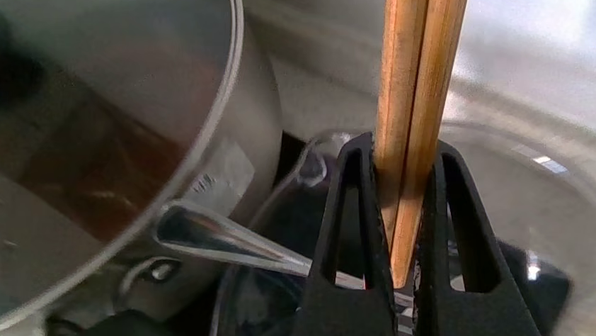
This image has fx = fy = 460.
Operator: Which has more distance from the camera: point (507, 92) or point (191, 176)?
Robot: Point (507, 92).
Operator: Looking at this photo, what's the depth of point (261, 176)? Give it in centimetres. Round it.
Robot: 27 cm.
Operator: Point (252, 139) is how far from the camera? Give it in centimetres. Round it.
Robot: 25 cm.
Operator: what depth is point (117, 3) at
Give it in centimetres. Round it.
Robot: 33 cm.
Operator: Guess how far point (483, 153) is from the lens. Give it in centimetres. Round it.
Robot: 29 cm.
